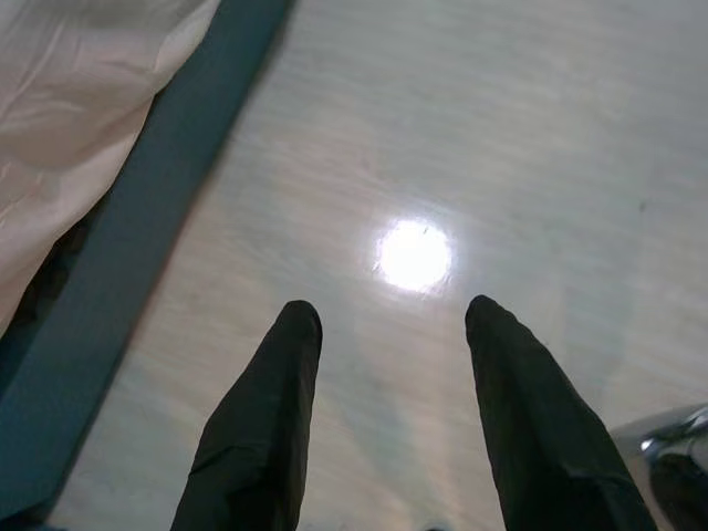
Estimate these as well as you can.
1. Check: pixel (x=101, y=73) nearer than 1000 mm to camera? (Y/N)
Y
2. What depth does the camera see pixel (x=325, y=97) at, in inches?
Somewhere near 31.7 in.
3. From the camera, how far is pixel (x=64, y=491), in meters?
Roughly 0.680 m.
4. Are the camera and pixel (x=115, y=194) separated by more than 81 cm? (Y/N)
N
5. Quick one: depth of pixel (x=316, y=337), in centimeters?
About 9.9 cm.
